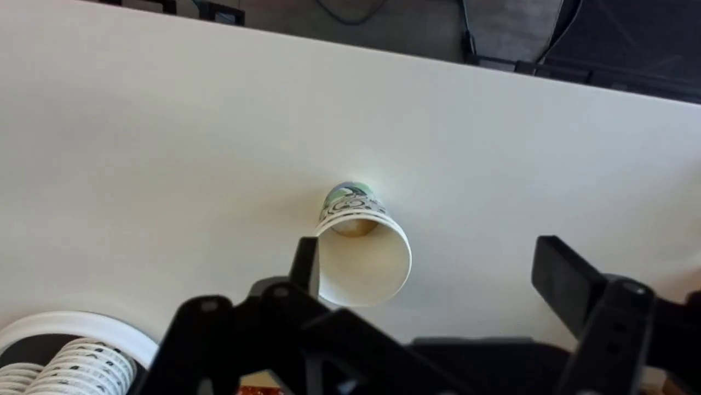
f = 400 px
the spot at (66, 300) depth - 0.475 meters
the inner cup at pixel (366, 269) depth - 0.423 meters
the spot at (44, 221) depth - 0.438 meters
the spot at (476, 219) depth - 0.463 meters
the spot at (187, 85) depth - 0.391 meters
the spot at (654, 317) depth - 0.105 meters
